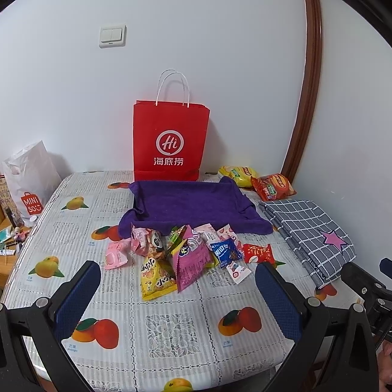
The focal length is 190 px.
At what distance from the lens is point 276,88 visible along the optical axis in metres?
0.629

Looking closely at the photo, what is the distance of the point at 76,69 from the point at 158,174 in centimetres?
50.0

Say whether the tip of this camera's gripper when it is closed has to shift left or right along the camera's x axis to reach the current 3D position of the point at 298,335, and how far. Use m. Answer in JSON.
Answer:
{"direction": "right", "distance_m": 0.059}

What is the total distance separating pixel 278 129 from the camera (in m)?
0.741

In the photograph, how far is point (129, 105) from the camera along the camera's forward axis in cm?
55.9

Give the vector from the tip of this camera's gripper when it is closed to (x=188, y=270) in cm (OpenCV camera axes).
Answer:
(0.0, 8.7, 18.2)

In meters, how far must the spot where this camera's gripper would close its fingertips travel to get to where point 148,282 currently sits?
0.189

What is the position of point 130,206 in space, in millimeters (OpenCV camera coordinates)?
(-184, 30, 495)

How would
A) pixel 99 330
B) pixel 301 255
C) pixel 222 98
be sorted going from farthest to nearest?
pixel 222 98, pixel 301 255, pixel 99 330

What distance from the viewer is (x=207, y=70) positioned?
54.6 centimetres

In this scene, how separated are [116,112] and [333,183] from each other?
865 mm

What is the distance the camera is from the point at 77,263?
0.302 m

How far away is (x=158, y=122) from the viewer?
1.659 ft

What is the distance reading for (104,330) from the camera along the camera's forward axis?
0.205 meters

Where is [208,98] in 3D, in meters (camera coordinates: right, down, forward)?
(0.052, -0.358, 0.609)

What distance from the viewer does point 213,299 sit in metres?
0.294

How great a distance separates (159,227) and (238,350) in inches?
11.83

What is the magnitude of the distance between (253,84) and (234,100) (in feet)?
0.348

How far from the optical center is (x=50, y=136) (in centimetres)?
52.3

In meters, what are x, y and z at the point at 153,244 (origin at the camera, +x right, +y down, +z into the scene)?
(-0.082, 0.094, 0.344)

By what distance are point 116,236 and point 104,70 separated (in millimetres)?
542

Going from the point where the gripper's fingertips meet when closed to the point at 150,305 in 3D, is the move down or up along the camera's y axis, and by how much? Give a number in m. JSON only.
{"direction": "down", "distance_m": 0.140}

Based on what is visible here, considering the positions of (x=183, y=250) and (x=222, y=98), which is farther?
(x=222, y=98)

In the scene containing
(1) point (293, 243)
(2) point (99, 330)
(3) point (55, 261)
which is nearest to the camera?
(2) point (99, 330)

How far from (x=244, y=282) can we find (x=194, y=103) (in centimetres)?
58.5

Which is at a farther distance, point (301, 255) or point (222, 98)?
point (222, 98)
